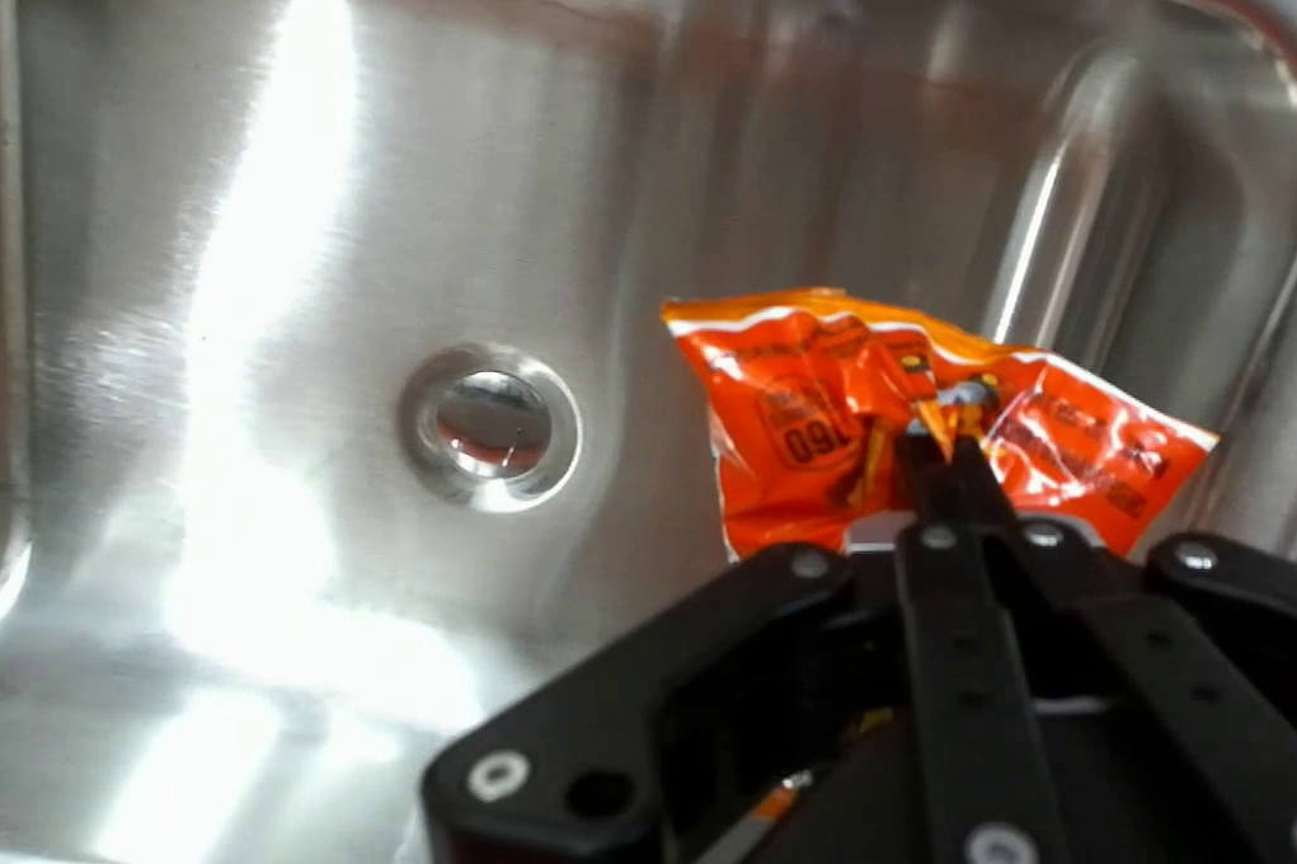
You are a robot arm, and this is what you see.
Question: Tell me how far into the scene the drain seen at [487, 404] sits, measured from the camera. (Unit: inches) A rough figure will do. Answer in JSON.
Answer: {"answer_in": 14}

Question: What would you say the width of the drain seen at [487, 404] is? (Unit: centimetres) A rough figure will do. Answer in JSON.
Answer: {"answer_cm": 7}

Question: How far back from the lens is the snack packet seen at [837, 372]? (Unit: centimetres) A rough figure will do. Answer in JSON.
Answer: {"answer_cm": 17}

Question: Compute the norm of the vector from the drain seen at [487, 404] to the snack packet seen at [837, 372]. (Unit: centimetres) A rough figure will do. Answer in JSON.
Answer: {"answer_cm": 21}

